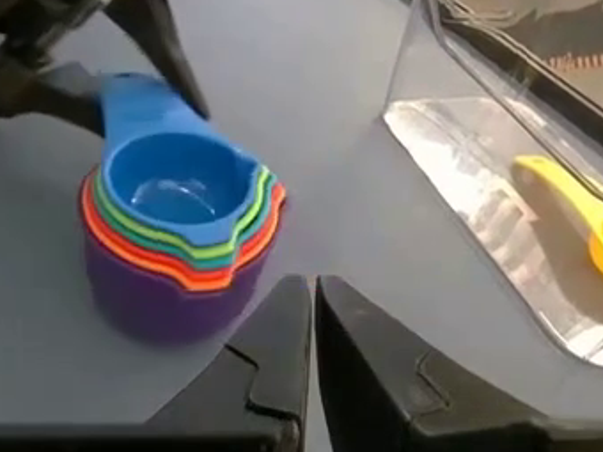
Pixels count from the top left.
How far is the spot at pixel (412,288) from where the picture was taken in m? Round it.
I'd estimate 0.30 m.
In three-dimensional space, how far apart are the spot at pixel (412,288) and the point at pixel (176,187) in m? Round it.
Roughly 0.13 m.
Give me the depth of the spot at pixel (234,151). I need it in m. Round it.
I'd estimate 0.24 m.
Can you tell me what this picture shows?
A nested stack of colourful measuring cups sits on a grey surface beside a clear plastic container with a yellow item in it, with dark gripper jaws at the bottom edge.
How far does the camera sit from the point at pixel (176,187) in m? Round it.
0.24 m from the camera.
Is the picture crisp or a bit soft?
A bit soft and blurry
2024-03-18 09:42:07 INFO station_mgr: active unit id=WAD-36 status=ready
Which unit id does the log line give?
The log line gives the unit id WAD-36.
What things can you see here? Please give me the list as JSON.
["nested stack of colourful measuring cups", "clear plastic container", "yellow item in the container", "dark gripper jaws", "black object at the upper left", "grey surface"]
